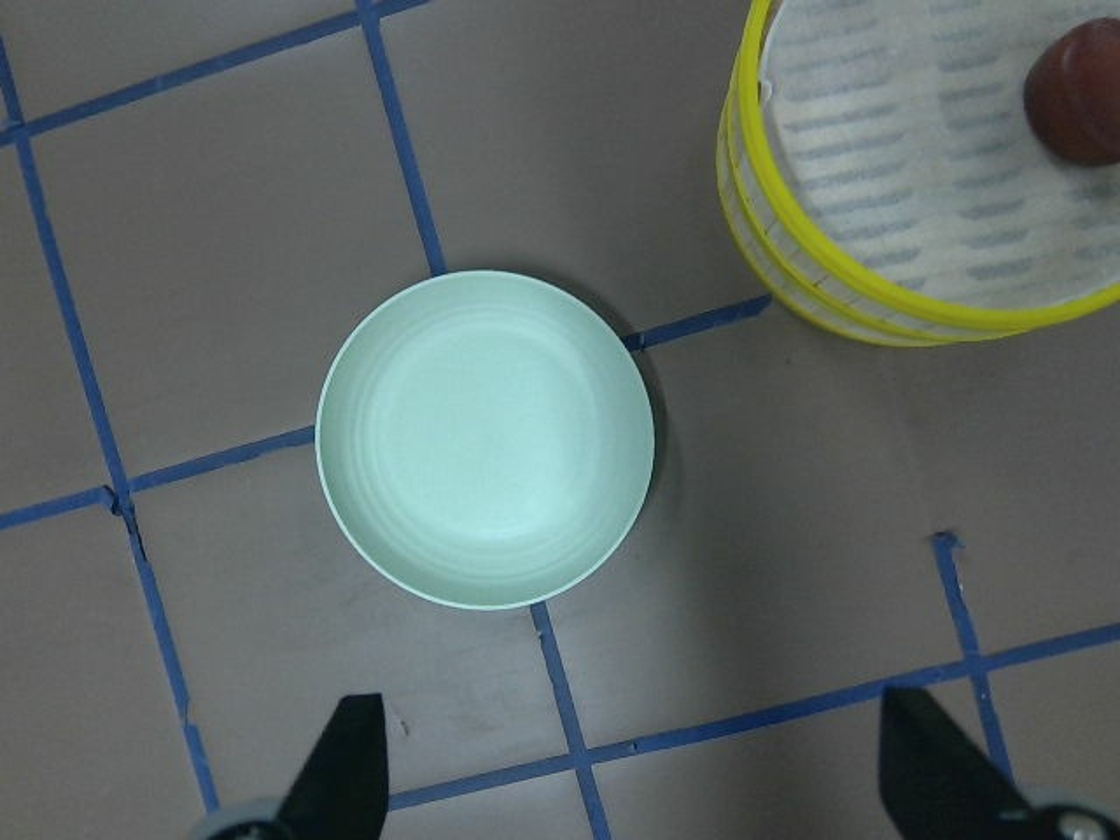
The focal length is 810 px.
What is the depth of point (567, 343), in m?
0.48
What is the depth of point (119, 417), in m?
0.52
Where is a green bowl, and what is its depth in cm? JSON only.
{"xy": [483, 424], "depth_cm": 49.5}
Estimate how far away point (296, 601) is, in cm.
51.4
